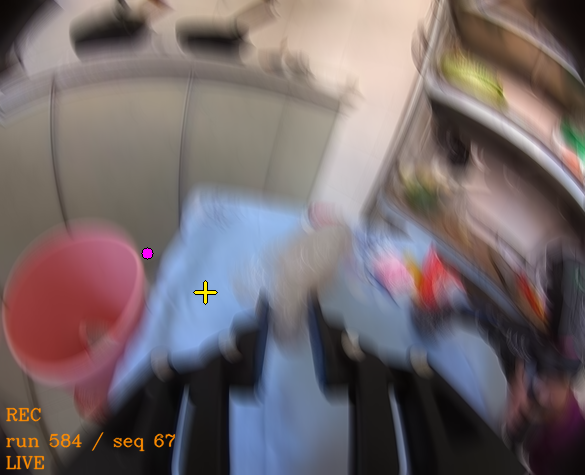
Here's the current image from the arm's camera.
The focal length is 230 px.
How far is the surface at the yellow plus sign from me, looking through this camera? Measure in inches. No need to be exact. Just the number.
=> 9
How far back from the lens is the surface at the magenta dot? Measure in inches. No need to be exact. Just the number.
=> 27
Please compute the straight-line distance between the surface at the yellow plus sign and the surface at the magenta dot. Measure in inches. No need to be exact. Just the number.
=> 24
